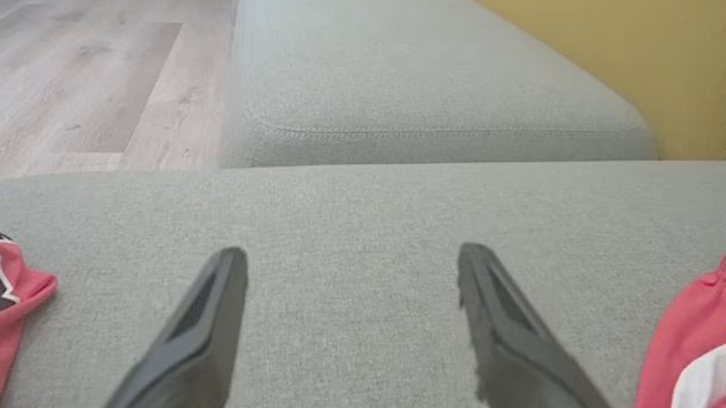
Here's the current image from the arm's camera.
1. Of the two, the point at (714, 250) and the point at (294, 46), which one is farther back?
A) the point at (714, 250)
B) the point at (294, 46)
B
2. Measure the straight-line distance from the point at (294, 46) to the point at (338, 254).
A) 1.154 m
B) 0.788 m
C) 0.538 m
C
3. What is the distance between the camera and the point at (201, 24)?
A) 3.456 m
B) 2.282 m
B
4. In this picture, how far from the camera is the point at (328, 225)?
A) 0.374 m
B) 0.610 m
A
5. What's the camera's distance to the point at (338, 254)?
A) 0.521 m
B) 0.345 m
C) 0.228 m
D) 0.787 m
B
6. The point at (40, 130) — depth?
A) 2.195 m
B) 1.317 m
B
